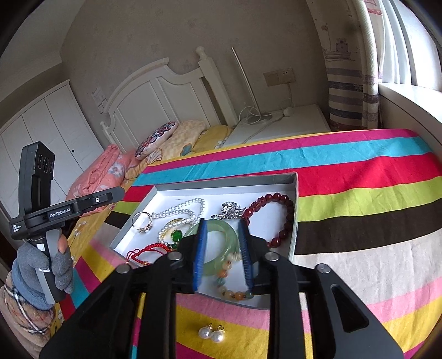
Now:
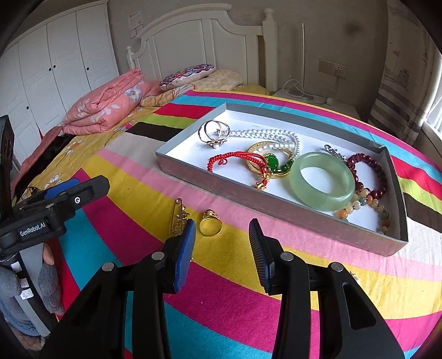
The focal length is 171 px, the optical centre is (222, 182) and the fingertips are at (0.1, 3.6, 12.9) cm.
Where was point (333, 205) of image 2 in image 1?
[209, 272]
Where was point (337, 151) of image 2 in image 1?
[238, 205]
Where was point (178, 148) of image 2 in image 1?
[124, 240]
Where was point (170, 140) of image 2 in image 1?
[117, 234]
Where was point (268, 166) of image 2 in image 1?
[170, 245]
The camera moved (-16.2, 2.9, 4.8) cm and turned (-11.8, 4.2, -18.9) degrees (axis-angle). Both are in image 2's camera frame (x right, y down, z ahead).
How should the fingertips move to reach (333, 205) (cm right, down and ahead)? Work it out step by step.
Same point in image 1: (209, 272)
Lens distortion: too large to triangulate
Estimated depth ≈ 13.6 cm
Right of the camera ≈ 10.6 cm
Down from the camera ≈ 2.2 cm
From the fingertips = (right, down, depth) - fingertips = (10.6, 2.2, 13.6) - (0.1, 3.6, 12.9) = (10.5, -1.4, 0.7) cm
Between the fingers? no
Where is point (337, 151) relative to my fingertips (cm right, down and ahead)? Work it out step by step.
Same point in image 1: (238, 205)
Lens distortion: too large to triangulate
Estimated depth ≈ 20.9 cm
Right of the camera ≈ 17.2 cm
Down from the camera ≈ -4.7 cm
From the fingertips = (right, down, depth) - fingertips = (17.2, -4.7, 20.9) - (0.1, 3.6, 12.9) = (17.1, -8.3, 8.0) cm
Between the fingers? no
